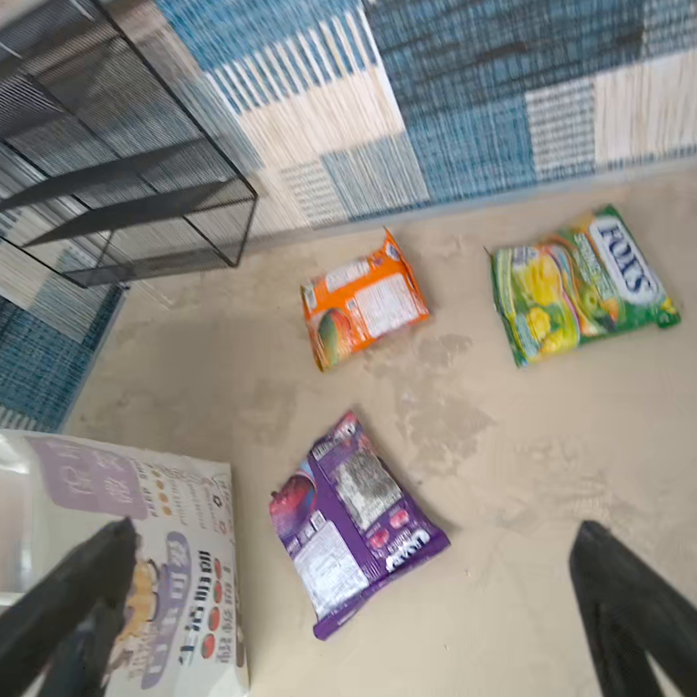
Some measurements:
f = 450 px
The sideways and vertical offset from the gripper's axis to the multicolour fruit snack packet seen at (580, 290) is 226 millimeters right and 101 millimeters down.
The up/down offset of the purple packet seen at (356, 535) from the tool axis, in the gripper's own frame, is 269 millimeters down.
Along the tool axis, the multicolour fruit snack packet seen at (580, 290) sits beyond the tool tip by 324 millimeters.
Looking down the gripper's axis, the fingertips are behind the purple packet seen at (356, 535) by 204 millimeters.
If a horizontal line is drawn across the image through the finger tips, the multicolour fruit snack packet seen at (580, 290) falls above it.
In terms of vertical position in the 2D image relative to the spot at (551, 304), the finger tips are further down.
